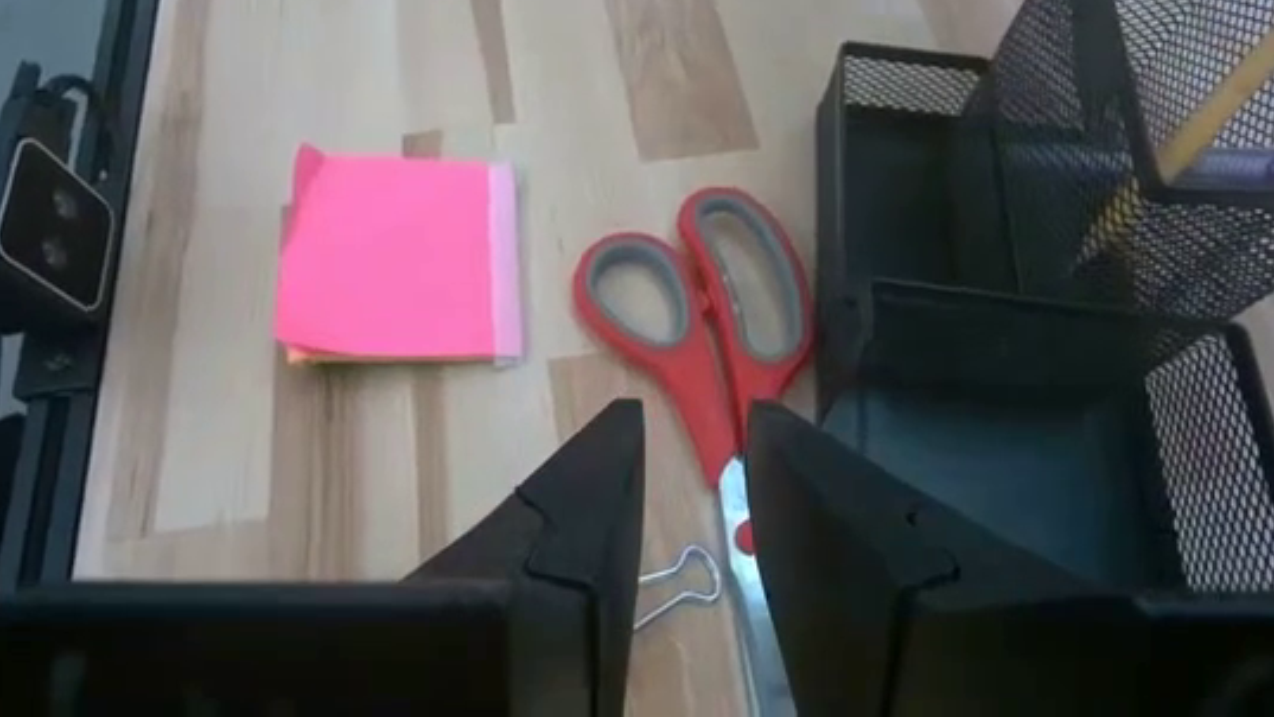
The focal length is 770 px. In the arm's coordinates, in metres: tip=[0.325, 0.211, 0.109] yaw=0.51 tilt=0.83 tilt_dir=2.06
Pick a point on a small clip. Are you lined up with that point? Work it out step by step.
Small clip: at (674, 570)
Spot straight below the gripper: (650, 556)
Offset right in the picture ≈ 0.007 m
Offset up in the picture ≈ -0.004 m
Picture right, in the arm's axes = (cos(yaw), sin(yaw)) = (cos(0.51), sin(0.51)) = (0.873, 0.488)
Picture up, in the arm's axes = (-sin(yaw), cos(yaw)) = (-0.488, 0.873)
Move = offset right · picture right + offset up · picture up = 0.007 · (0.873, 0.488) + (-0.004) · (-0.488, 0.873) = (0.008, 0.000) m
New position = tip + move = (0.325, 0.211) + (0.008, 0.000) = (0.333, 0.211) m
Distance to move = √(0.008² + 0.000²) = 0.008 m
Lined up (within 0.02 m)? 0.008 < 0.02, so yes
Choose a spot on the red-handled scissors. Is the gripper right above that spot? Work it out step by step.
Red-handled scissors: at (705, 326)
Spot straight below the gripper: (650, 556)
Offset right in the picture ≈ 0.020 m
Offset up in the picture ≈ 0.075 m
Picture right, in the arm's axes = (cos(yaw), sin(yaw)) = (cos(0.51), sin(0.51)) = (0.873, 0.488)
Picture up, in the arm's axes = (-sin(yaw), cos(yaw)) = (-0.488, 0.873)
Move = offset right · picture right + offset up · picture up = 0.020 · (0.873, 0.488) + 0.075 · (-0.488, 0.873) = (-0.019, 0.075) m
New position = tip + move = (0.325, 0.211) + (-0.019, 0.075) = (0.306, 0.286) m
Distance to move = √((-0.019)² + 0.075²) = 0.077 m
Lined up (within 0.02 m)? 0.077 ≥ 0.02, so no
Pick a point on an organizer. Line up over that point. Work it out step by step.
Organizer: at (1049, 314)
Spot straight below the gripper: (650, 556)
Offset right in the picture ≈ 0.111 m
Offset up in the picture ≈ 0.059 m
Picture right, in the arm's axes = (cos(yaw), sin(yaw)) = (cos(0.51), sin(0.51)) = (0.873, 0.488)
Picture up, in the arm's axes = (-sin(yaw), cos(yaw)) = (-0.488, 0.873)
Move = offset right · picture right + offset up · picture up = 0.111 · (0.873, 0.488) + 0.059 · (-0.488, 0.873) = (0.068, 0.106) m
New position = tip + move = (0.325, 0.211) + (0.068, 0.106) = (0.393, 0.317) m
Distance to move = √(0.068² + 0.106²) = 0.126 m
Already lined up (within 0.02 m)? 0.126 ≥ 0.02, so no
